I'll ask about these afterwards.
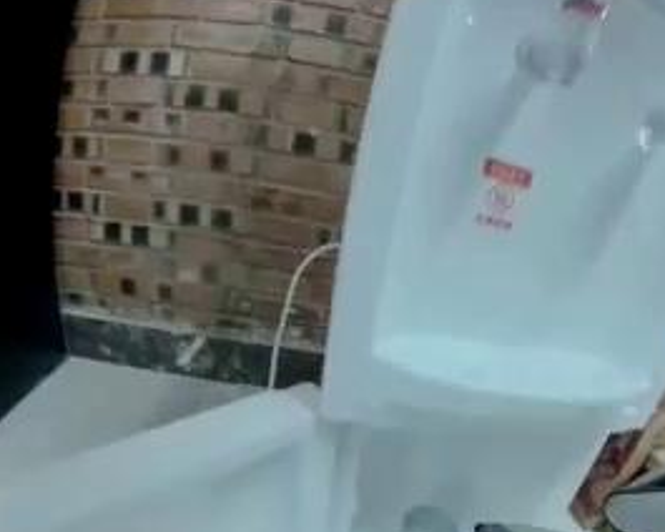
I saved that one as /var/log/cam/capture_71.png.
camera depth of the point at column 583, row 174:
0.210 m
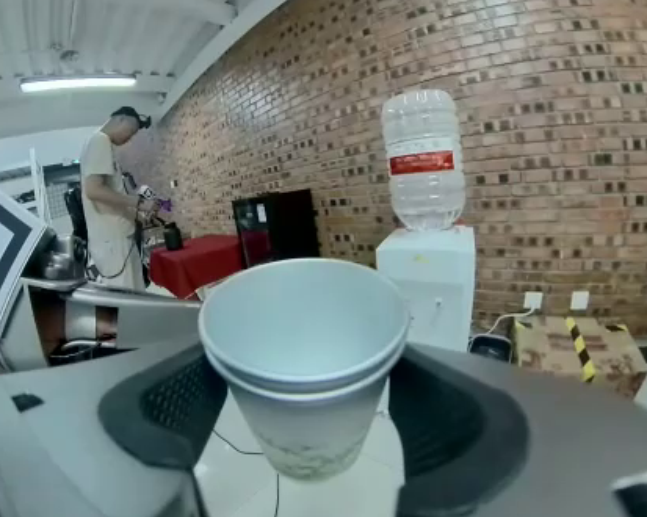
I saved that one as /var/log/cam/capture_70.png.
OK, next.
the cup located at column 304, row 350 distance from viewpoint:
0.104 m
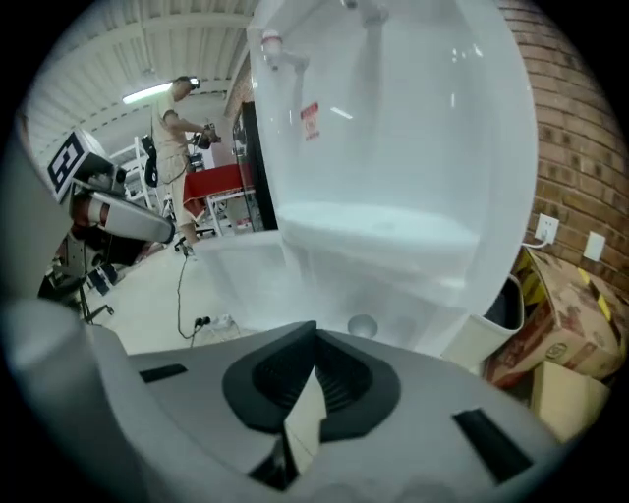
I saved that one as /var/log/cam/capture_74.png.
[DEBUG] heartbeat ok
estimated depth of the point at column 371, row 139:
0.108 m
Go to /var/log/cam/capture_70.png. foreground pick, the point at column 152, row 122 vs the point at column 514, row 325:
the point at column 514, row 325
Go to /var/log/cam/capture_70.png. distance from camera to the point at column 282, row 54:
1.223 m
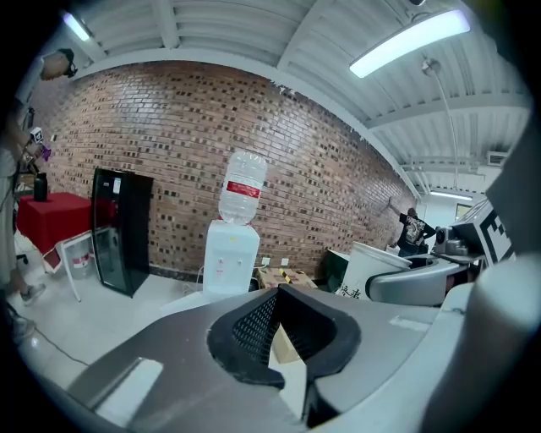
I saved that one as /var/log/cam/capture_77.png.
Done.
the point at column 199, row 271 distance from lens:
1.159 m
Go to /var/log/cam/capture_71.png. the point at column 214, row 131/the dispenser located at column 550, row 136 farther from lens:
the point at column 214, row 131
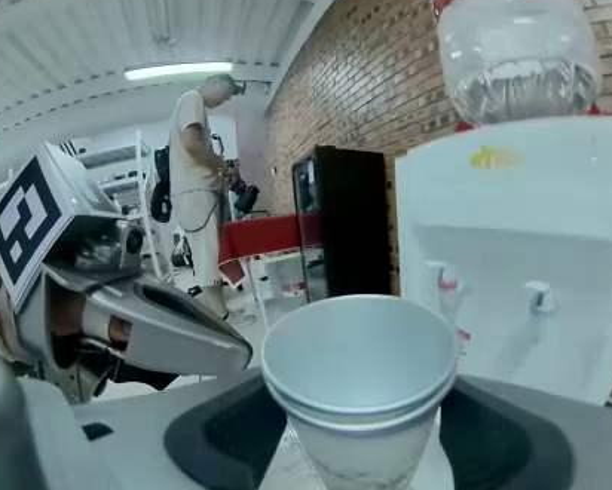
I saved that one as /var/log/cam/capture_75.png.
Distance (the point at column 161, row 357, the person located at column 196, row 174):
1.379 m
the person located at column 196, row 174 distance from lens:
1.282 m
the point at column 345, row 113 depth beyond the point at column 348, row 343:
1.272 m
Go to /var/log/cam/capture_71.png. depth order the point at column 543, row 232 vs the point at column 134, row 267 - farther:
the point at column 134, row 267
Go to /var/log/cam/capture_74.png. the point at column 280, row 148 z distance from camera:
0.186 m
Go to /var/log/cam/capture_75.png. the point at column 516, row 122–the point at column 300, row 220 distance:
1.148 m
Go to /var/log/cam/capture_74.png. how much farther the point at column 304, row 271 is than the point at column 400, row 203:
0.199 m
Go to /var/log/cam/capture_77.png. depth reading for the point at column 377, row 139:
1.619 m
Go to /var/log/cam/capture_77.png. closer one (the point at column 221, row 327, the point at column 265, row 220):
the point at column 221, row 327
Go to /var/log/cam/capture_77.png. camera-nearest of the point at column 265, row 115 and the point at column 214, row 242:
the point at column 214, row 242
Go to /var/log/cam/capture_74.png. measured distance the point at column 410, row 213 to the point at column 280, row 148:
0.190 m
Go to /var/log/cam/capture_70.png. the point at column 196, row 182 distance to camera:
2.416 m
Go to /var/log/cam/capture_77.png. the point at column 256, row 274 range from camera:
1.319 m
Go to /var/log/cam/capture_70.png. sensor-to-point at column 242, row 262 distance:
1.562 m
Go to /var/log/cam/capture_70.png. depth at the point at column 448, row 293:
0.659 m
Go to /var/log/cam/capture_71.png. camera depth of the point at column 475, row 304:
0.237 m
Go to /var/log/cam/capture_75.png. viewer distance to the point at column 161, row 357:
0.112 m
